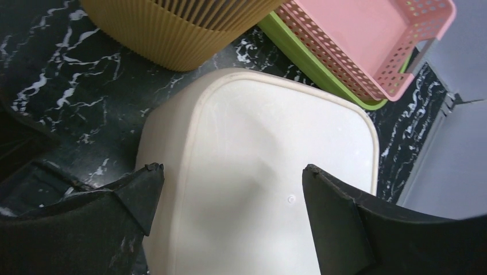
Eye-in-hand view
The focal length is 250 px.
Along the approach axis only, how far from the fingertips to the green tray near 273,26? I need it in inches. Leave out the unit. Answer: 12.9
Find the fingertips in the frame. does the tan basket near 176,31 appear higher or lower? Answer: higher
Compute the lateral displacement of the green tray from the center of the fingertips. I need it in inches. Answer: right: 2.4
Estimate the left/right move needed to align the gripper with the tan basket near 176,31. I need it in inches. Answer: left: 2.2
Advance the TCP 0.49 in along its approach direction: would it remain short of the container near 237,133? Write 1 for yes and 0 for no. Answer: 1
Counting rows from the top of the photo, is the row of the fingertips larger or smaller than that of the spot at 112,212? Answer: smaller
